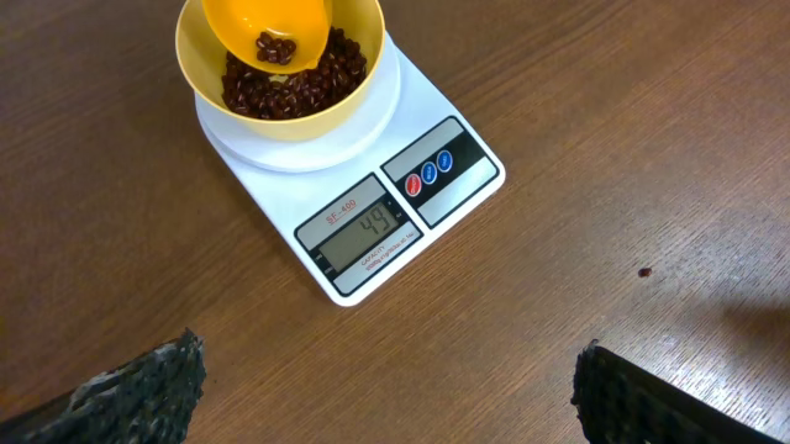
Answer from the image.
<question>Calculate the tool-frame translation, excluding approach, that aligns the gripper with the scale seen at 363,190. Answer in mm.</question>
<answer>To line the gripper up with the scale seen at 363,190 in its own frame, it should move 21 millimeters left and 28 millimeters down.</answer>
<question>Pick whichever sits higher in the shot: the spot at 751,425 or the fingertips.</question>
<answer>The fingertips are higher in the shot.</answer>
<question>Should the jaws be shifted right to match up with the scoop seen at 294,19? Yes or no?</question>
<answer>No</answer>
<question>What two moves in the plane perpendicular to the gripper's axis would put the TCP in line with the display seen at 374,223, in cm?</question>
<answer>To line the gripper up with the display seen at 374,223 in its own frame, it should move 1.4 centimeters left and 4.7 centimeters down.</answer>
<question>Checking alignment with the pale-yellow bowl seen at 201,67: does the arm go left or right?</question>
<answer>The answer is left.</answer>
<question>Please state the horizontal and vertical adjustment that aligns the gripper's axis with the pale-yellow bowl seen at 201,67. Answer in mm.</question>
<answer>The in-plane displacement from the gripper axis to the pale-yellow bowl seen at 201,67 amounts to 115 millimeters left and 51 millimeters up.</answer>
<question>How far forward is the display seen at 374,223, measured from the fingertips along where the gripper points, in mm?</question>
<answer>Around 171 millimeters forward.</answer>
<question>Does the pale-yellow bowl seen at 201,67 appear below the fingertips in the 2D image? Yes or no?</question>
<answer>No.</answer>
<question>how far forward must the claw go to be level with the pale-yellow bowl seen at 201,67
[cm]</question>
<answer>18.2 centimeters from the fingertips.</answer>
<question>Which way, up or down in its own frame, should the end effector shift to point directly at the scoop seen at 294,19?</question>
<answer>In the gripper's frame, the vertical direction toward the scoop seen at 294,19 is up.</answer>
